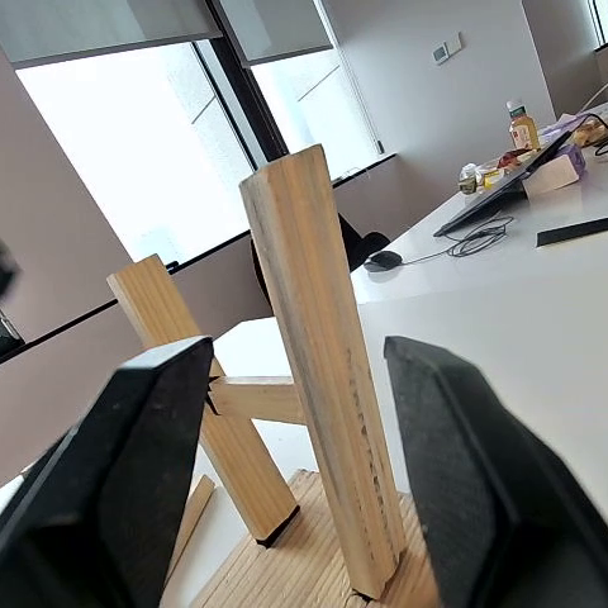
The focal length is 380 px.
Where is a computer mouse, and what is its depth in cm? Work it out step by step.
Position in the image: (385, 260)
Edge pixels: (366, 261), (402, 261)
Apparent size = 402 - 366 = 36 px
Physical size ≈ 8.5 cm
Distance from the camera = focal length × physical size / apparent size = 380 × 8.5 / 36 = 89.7 cm
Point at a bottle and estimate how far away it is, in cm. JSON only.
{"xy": [523, 127], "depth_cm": 112.7}
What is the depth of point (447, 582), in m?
0.069
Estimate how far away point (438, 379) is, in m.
0.073
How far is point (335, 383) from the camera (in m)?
0.161
